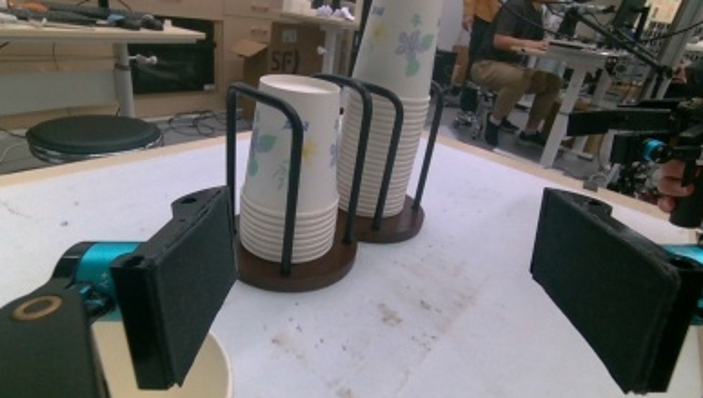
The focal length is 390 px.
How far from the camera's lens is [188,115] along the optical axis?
2.556 meters

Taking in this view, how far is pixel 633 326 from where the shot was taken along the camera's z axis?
6.6 cm

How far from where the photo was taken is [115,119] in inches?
45.37

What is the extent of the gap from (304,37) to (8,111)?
160.7 cm

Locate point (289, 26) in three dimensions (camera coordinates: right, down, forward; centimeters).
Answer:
(-37.9, -105.7, 241.2)

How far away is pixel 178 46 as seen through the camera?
2.398 metres

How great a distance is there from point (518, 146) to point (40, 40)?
2.913 metres

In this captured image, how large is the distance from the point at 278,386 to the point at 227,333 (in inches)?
1.84

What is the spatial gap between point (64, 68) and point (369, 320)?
2.119 m

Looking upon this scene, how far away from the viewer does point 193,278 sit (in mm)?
75

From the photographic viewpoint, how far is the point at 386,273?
0.991 feet

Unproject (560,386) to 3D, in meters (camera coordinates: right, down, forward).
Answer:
(0.121, 0.108, 0.226)

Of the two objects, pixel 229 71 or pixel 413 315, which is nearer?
pixel 413 315

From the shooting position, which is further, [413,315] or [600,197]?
[600,197]

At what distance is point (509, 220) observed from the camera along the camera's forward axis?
1.401ft

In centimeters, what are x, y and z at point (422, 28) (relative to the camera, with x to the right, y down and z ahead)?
(5.3, -12.8, 29.5)

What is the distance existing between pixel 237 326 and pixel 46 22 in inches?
55.05

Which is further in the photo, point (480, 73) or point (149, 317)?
point (480, 73)

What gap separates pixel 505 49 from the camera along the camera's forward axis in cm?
275.4

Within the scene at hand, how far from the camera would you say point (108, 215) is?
31.9 cm

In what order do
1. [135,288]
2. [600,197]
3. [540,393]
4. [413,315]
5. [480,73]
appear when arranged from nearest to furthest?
[135,288] → [540,393] → [413,315] → [600,197] → [480,73]

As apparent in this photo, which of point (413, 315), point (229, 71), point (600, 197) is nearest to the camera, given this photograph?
point (413, 315)

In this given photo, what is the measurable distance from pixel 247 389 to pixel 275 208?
0.362 ft
